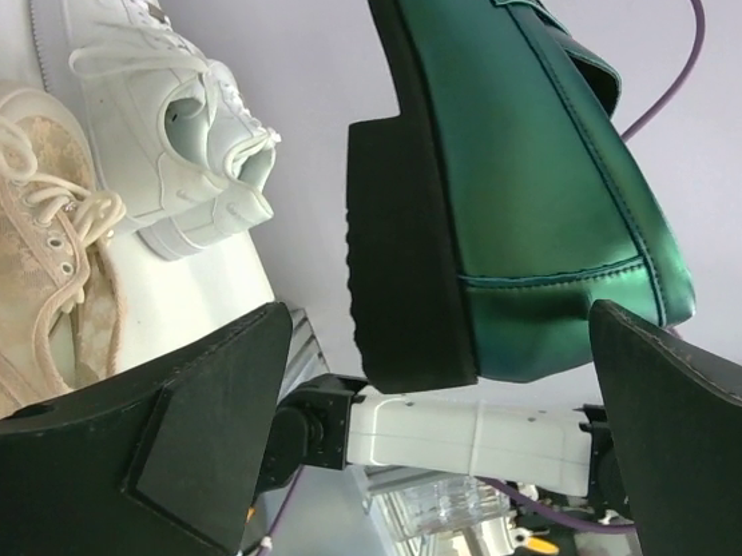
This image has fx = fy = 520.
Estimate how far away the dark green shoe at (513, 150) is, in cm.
16.2
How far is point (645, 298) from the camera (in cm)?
14.6
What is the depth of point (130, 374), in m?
0.092
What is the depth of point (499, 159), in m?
0.159
